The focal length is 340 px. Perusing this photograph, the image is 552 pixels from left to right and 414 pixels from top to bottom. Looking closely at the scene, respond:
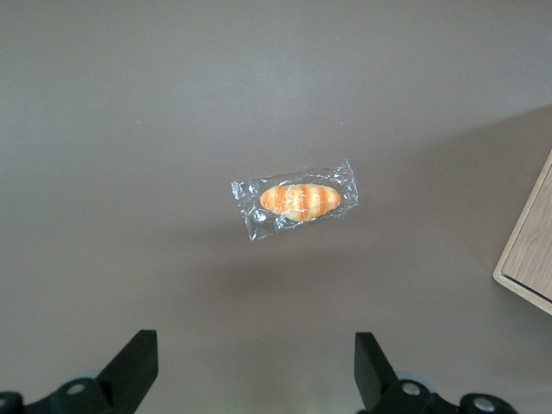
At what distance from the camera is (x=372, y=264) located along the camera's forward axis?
0.599 m

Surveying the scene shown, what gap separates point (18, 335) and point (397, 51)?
0.830 meters

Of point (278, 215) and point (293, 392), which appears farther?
point (293, 392)

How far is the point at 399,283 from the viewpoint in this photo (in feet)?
1.989

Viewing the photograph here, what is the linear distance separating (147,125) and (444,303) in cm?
61.0

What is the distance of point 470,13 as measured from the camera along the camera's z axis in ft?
1.729

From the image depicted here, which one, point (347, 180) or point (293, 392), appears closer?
point (347, 180)

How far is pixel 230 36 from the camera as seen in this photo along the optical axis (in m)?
0.530

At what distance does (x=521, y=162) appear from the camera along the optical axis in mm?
570

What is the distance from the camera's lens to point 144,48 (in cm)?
53.2

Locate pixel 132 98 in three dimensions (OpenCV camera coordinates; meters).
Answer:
(-0.232, -0.175, 0.546)

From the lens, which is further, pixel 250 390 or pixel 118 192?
pixel 250 390

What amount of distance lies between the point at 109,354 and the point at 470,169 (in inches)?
28.87

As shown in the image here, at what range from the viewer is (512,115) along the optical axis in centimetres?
55.5

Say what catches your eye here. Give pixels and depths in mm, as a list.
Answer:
- wrapped bread roll (298, 199): 557 mm

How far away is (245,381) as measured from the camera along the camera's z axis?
640 millimetres

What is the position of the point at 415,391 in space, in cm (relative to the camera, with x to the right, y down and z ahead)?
(4.2, 5.5, 9.9)

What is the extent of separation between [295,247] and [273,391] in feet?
0.960
